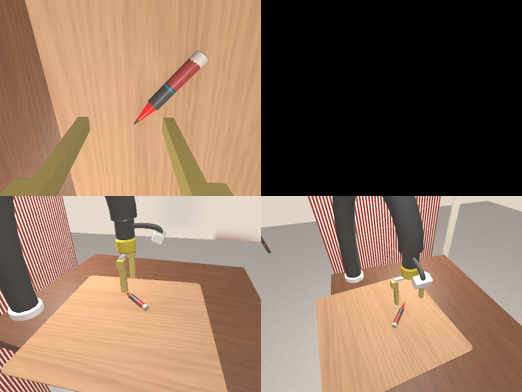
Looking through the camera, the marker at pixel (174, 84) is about one hundred sixty-four millimetres away.
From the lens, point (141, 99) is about one hundred eighty-nine millimetres away.
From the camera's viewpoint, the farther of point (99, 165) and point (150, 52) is point (99, 165).
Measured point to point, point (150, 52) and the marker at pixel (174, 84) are forty-eight millimetres apart.
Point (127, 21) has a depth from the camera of one hundred fifty-eight millimetres.
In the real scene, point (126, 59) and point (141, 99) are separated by fifty-six millimetres, point to point.
